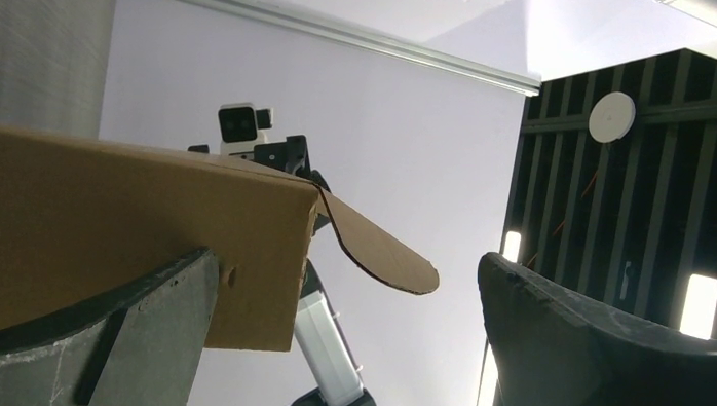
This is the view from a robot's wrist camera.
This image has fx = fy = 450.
So how far away from us is pixel (367, 368) in this picture? Answer in centimeters. Leave out the unit.
Answer:
100
Using depth, how far is pixel (574, 63) from pixel (411, 155)? Answer in centimeters. Leave out the unit.
Answer:
39
Tell me which of pixel (212, 79) and pixel (541, 181) sits nearer to the lens.
Answer:
pixel (212, 79)
Find the real distance, not the image one, between pixel (543, 168) and pixel (541, 181). Answer in centimeters. Leave out the unit.
Answer:
7
